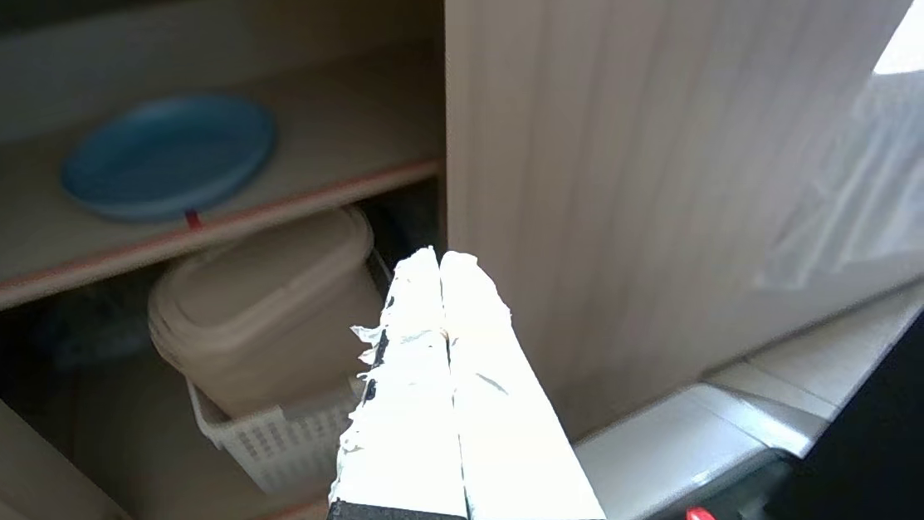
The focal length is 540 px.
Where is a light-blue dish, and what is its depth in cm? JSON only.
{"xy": [168, 155], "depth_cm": 53.0}
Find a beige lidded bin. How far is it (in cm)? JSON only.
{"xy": [261, 314], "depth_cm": 51.5}
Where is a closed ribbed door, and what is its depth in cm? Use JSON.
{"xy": [608, 180], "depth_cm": 42.1}
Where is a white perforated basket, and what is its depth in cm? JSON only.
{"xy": [267, 442], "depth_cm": 61.3}
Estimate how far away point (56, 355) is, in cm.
91.3
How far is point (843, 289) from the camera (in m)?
0.828
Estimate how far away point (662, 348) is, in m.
0.681
